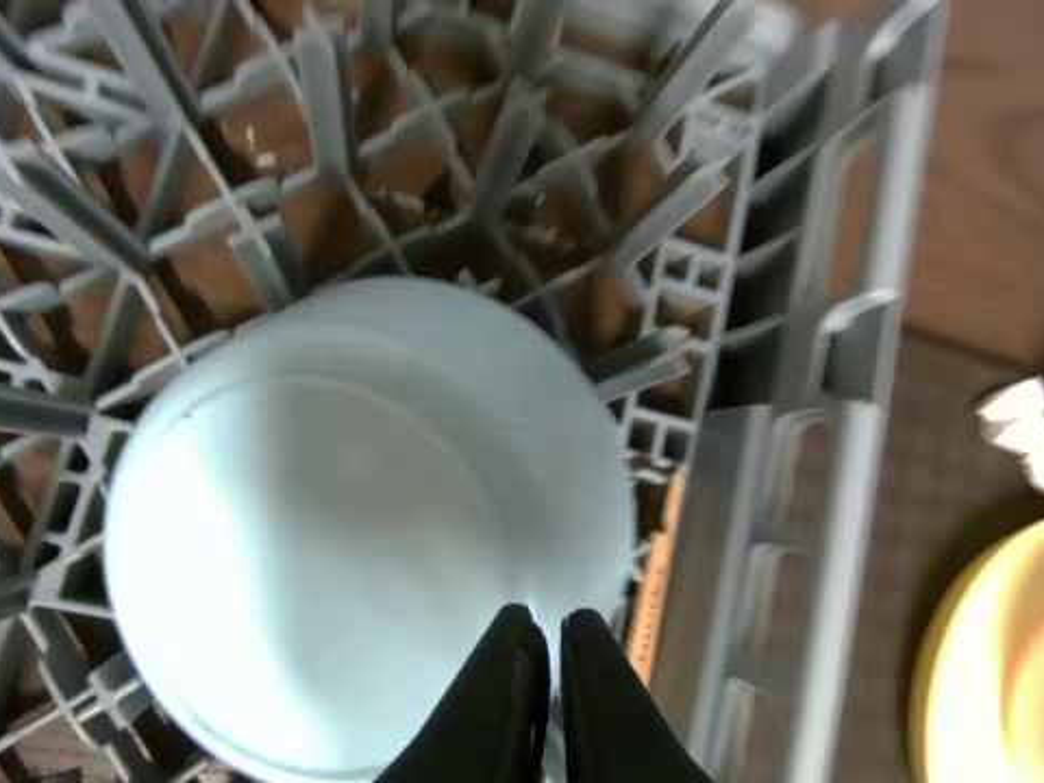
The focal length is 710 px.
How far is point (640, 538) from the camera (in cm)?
25.1
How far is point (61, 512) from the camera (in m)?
0.215
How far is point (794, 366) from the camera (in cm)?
21.6
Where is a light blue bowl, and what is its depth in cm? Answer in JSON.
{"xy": [364, 523], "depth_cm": 12.3}
